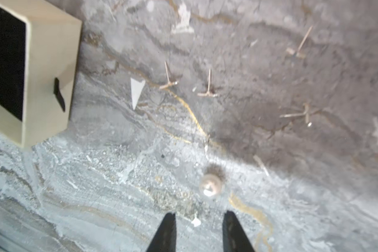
Measured sideways from the fingers, the position of the drawer @ x=50, y=70 is 84 millimeters left.
To line the gripper up with the earring @ x=211, y=184, it needs to move 5 millimeters right.
In my own camera frame, to point at the drawer @ x=50, y=70 I have to go up.
